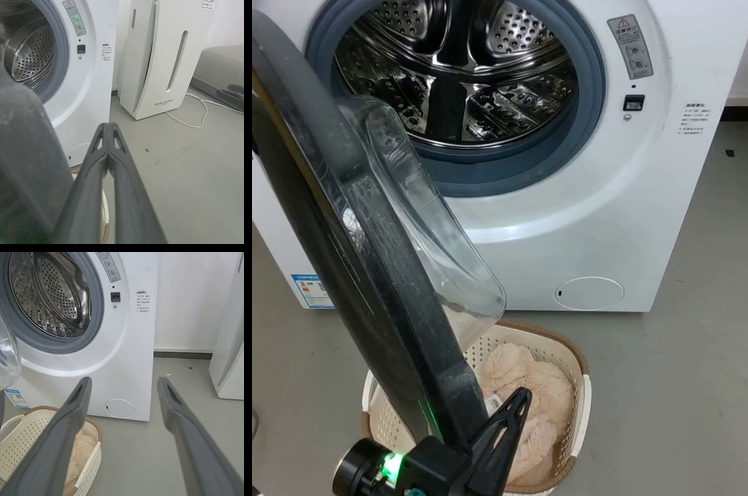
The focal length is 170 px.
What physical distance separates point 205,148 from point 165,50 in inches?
21.31

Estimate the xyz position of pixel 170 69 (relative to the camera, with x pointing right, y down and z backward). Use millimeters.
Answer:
(245, -270, -851)

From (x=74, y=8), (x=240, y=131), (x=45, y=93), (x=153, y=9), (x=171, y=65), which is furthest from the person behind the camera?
(x=240, y=131)

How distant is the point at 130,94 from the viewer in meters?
0.988

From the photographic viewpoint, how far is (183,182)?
71.5 centimetres

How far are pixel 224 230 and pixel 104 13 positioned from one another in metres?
0.770

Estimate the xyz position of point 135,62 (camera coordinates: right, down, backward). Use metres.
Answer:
(0.070, -0.312, -0.872)

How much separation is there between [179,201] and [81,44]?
0.641 meters

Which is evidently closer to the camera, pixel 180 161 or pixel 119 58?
pixel 180 161

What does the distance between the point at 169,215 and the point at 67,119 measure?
1.600 ft

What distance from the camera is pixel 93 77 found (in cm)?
48.5

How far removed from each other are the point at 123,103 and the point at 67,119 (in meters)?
0.608

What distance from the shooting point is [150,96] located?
924mm

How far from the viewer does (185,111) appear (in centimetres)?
116.6

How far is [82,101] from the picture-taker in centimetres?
51.6

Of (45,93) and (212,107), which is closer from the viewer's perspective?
(45,93)

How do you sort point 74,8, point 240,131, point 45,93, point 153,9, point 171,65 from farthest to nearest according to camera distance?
point 240,131, point 171,65, point 153,9, point 45,93, point 74,8

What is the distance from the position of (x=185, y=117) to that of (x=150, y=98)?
0.331 meters

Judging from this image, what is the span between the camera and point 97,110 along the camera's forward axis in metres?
0.567

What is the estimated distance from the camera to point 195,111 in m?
1.174

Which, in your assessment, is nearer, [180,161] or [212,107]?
[180,161]

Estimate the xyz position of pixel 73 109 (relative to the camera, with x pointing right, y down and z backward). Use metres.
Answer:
(-0.154, -0.040, -0.517)

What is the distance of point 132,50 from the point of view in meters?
0.865
